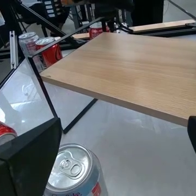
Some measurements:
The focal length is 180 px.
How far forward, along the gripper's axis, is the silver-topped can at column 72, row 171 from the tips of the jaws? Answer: 4.2 centimetres
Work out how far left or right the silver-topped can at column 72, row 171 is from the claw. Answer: left 4.7 centimetres
